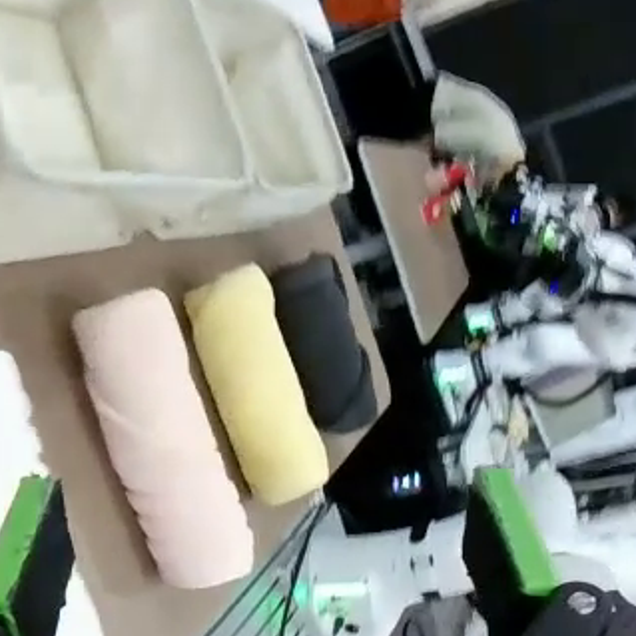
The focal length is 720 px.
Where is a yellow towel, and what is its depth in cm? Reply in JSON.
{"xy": [280, 447], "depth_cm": 61.9}
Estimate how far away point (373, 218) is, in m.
2.06
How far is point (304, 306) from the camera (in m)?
0.80
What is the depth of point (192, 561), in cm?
47.9
